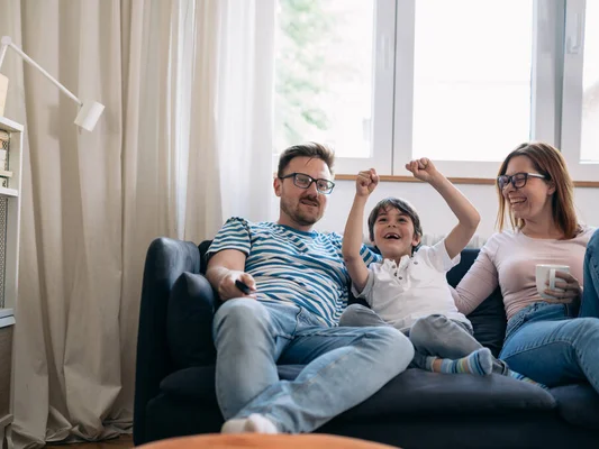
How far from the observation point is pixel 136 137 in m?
2.54

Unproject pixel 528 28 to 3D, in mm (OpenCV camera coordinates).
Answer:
(994, -851, 2891)

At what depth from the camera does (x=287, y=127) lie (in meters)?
2.94

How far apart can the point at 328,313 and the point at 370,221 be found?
0.39 metres

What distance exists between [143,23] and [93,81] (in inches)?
11.9

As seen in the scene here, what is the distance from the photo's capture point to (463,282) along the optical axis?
2.24 m

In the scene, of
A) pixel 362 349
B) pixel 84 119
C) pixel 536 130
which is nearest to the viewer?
pixel 362 349

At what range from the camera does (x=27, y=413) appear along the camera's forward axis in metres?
2.41

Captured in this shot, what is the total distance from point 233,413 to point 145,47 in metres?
1.66

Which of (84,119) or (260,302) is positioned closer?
(260,302)

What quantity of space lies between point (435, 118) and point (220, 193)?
1034 mm

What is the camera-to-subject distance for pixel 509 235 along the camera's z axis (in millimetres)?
2244

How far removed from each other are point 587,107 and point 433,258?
1235mm

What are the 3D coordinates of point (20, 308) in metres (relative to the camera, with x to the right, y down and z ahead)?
(-1.04, 0.31, 2.45)

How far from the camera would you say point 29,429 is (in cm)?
238

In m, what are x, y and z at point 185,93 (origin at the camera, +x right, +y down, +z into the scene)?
(-0.45, -0.52, 2.63)

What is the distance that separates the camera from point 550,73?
2834mm

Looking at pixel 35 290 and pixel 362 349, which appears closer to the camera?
pixel 362 349

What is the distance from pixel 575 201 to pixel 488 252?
73 centimetres

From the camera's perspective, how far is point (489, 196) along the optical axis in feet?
9.11

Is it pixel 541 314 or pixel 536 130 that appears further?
pixel 536 130

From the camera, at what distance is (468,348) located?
1707 mm

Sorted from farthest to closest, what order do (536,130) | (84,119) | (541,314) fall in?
(536,130)
(84,119)
(541,314)
